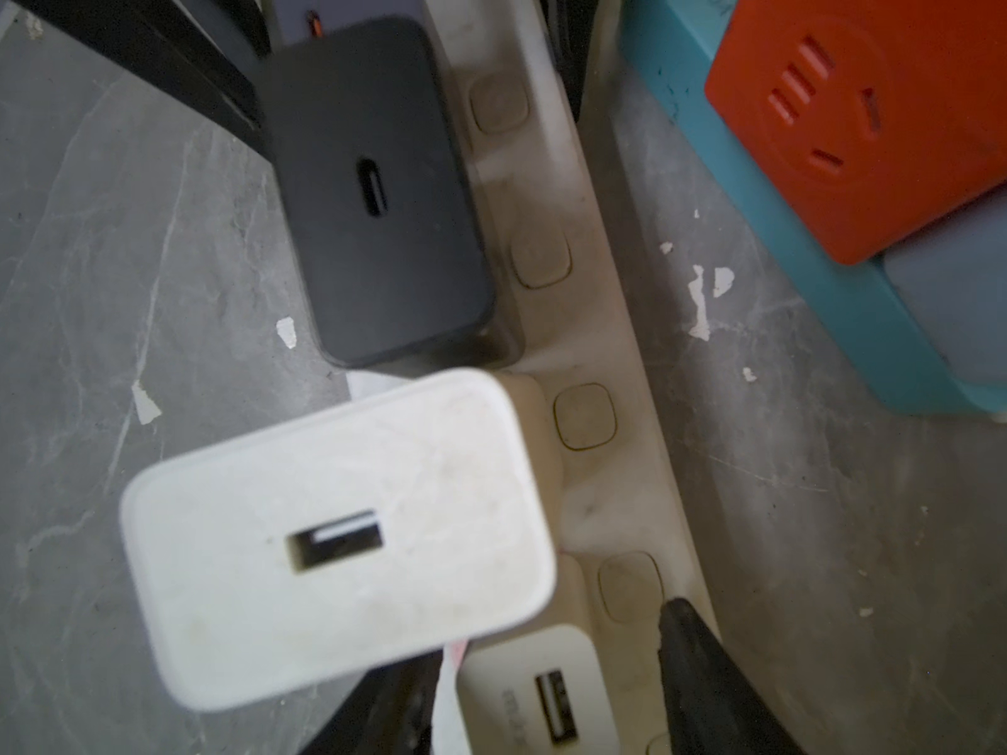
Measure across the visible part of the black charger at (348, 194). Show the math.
True span ≈ 2.8 cm
Edges: (285, 210), (464, 165)
Apparent span = √((464 - 285)² + (210 - 165)²) = 185 px
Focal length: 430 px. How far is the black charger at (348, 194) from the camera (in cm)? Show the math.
Depth = focal length × true span / apparent span = 430 × 2.8 / 185 = 6.5 cm
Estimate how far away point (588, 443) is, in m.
0.11
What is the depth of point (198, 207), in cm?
15.1
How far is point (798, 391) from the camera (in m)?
0.14
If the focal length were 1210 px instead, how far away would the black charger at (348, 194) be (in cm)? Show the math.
Depth = focal length × true span / apparent span = 1210 × 2.8 / 185 = 18.3 cm
